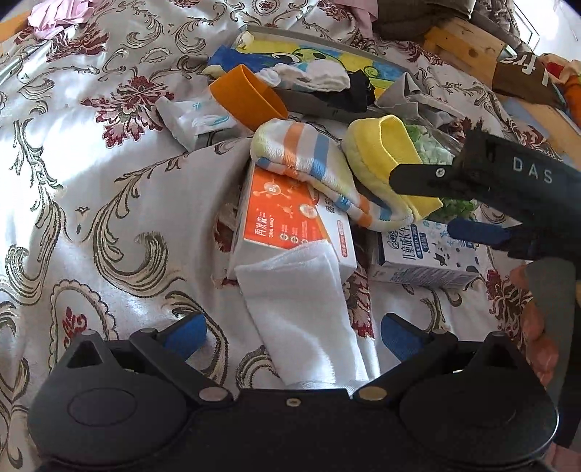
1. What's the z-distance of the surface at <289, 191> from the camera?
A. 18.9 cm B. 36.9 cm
A
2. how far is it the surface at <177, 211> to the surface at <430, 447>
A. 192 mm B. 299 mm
A
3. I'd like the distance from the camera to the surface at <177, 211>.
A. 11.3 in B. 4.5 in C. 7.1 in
C
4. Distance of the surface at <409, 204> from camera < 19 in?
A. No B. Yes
B
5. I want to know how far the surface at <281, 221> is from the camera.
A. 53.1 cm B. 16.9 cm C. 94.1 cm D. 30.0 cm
B
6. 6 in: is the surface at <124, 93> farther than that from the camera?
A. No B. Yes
B
